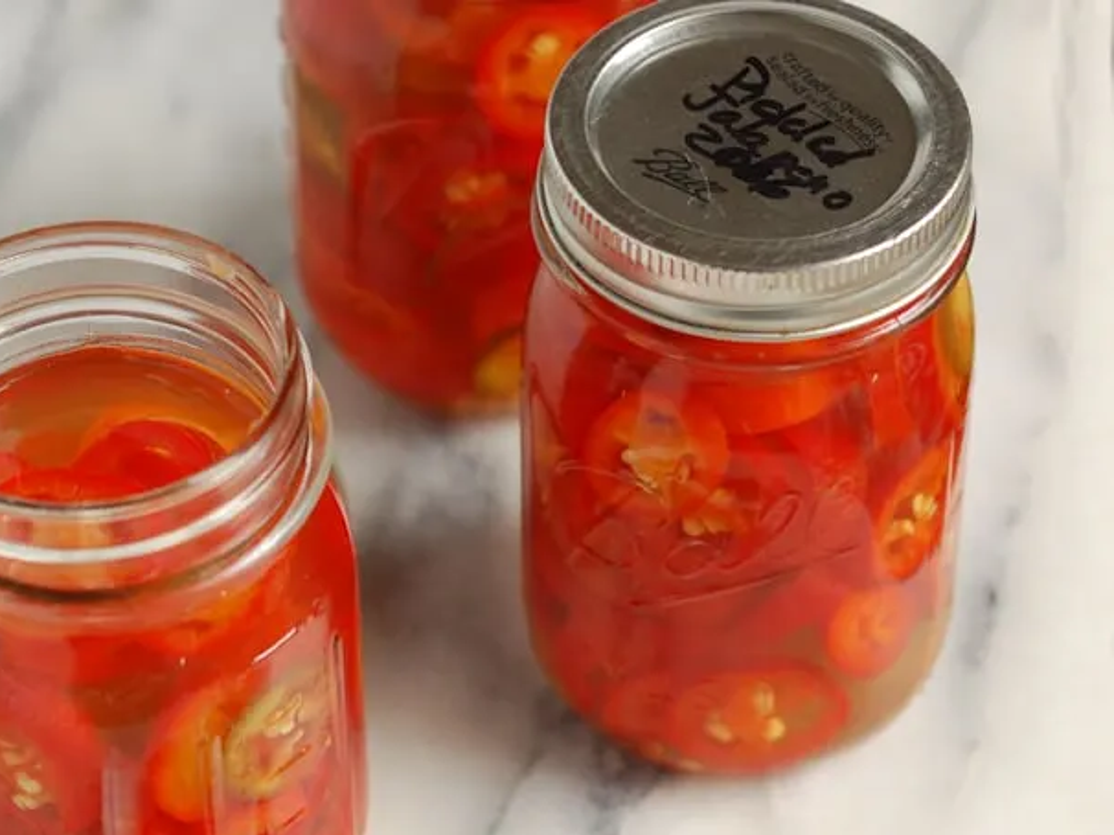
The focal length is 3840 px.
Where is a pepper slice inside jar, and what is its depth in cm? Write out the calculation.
Location: (756, 718)
Edge pixels: (668, 732), (848, 703)
Size in pixels = sqrt((848 - 668)^2 + (732 - 703)^2) = 182 px
Actual size: about 3.3 cm
Distance = focal length * actual size / size in pixels = 3840 * 3.3 / 182 = 69.6 cm
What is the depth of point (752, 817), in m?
0.715
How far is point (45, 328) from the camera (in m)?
0.651
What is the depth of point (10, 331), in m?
0.647
